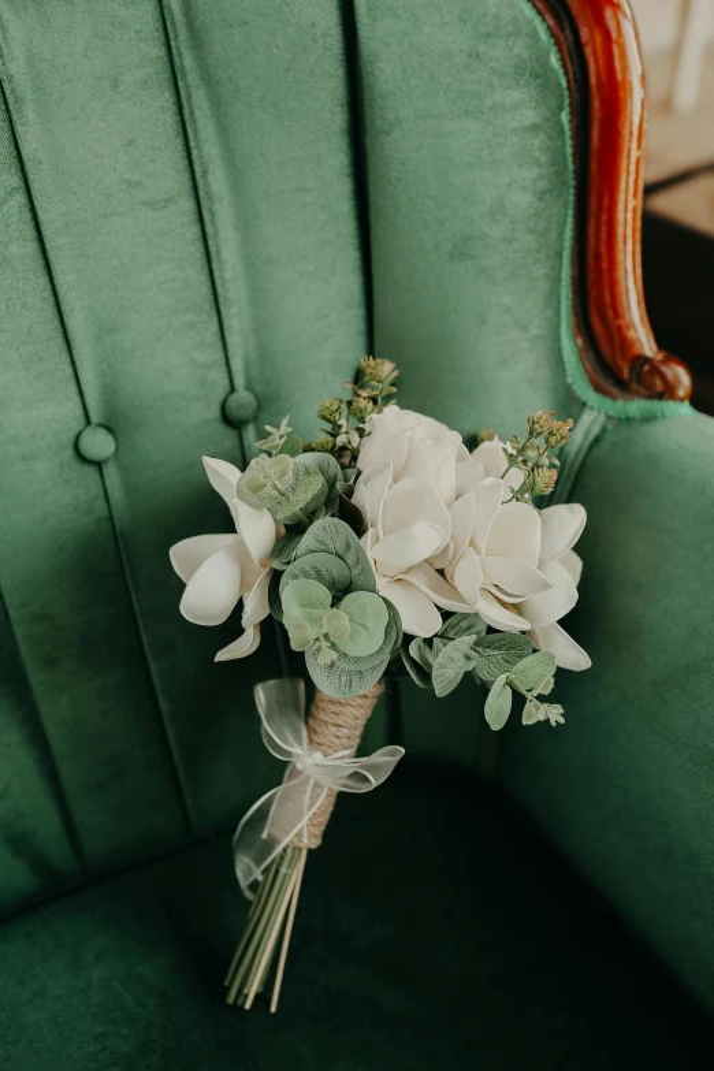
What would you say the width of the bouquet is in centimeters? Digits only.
21.2
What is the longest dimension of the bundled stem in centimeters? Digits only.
20.4
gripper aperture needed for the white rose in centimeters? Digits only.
5.2
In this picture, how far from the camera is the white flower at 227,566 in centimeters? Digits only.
71.9
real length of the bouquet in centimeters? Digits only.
31.4
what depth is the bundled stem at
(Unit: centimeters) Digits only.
81.9
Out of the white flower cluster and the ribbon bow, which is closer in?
white flower cluster
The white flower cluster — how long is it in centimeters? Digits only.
16.1
